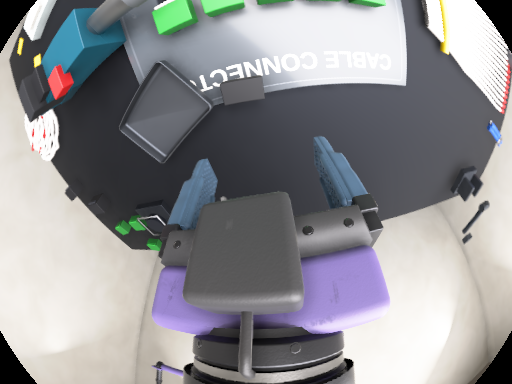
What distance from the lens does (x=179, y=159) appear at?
1.294 ft

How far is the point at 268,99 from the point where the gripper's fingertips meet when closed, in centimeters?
20.8

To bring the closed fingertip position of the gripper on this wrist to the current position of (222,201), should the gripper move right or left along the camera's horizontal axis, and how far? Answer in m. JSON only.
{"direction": "left", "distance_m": 0.017}

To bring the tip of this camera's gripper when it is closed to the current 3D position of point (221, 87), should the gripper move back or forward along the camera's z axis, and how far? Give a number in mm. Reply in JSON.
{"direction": "forward", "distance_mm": 91}

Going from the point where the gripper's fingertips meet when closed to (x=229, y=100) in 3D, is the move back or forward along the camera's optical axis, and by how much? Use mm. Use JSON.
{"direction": "forward", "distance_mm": 108}

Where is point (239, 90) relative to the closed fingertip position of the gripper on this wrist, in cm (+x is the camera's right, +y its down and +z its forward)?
(-3.2, -13.6, 9.6)

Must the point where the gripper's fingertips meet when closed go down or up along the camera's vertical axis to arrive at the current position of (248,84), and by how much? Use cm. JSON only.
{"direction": "up", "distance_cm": 14.3}

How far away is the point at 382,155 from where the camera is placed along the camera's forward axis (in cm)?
37.8

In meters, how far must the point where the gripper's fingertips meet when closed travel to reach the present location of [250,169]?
0.265

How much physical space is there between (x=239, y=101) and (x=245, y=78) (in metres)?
0.041

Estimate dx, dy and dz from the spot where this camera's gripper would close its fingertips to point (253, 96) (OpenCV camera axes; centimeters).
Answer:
(-0.9, -12.8, 10.4)

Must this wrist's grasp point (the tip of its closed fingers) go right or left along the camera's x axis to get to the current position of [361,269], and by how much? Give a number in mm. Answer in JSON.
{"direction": "right", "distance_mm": 31}

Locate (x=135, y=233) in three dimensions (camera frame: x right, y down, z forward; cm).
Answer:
(-54.7, 18.8, 65.1)

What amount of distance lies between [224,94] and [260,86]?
0.198 ft

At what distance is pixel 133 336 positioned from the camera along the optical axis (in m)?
1.213

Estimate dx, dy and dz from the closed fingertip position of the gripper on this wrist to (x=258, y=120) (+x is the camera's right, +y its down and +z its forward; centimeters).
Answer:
(0.0, -11.5, 17.7)

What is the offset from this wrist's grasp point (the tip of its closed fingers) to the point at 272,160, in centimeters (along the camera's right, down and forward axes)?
(3.3, -4.4, 24.5)

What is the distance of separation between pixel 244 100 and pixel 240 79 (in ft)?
0.122

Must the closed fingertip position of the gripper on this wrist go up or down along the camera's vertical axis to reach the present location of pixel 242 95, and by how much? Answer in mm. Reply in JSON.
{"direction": "up", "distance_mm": 129}

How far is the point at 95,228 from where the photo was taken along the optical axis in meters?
1.268
